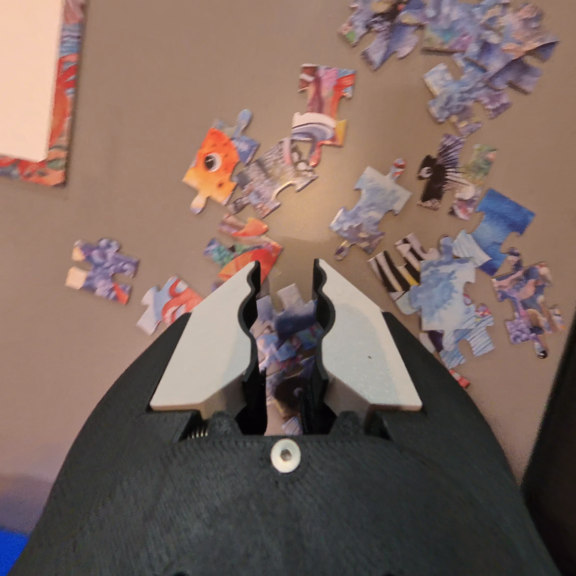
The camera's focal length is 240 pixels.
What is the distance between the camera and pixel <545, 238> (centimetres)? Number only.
15.6
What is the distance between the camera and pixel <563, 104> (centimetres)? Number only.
14.9
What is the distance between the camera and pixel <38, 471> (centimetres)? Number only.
19.4
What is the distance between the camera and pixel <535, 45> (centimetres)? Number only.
14.7
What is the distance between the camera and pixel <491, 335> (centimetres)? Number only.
16.3
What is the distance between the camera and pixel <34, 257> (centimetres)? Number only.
17.8
